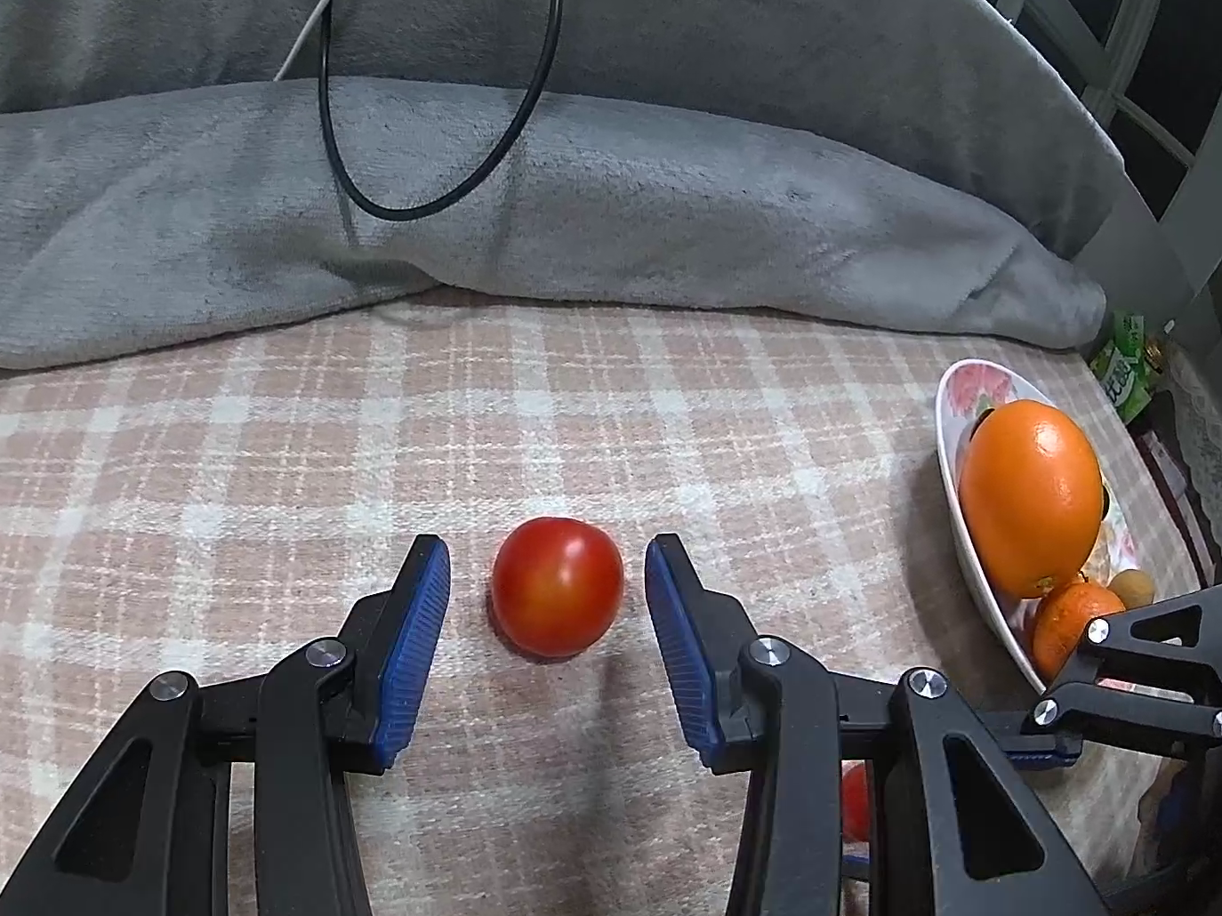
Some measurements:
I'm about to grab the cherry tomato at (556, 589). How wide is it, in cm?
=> 2.9 cm.
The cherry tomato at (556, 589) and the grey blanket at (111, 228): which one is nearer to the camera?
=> The cherry tomato.
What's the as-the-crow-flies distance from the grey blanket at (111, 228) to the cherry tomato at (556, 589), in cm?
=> 18.0 cm.
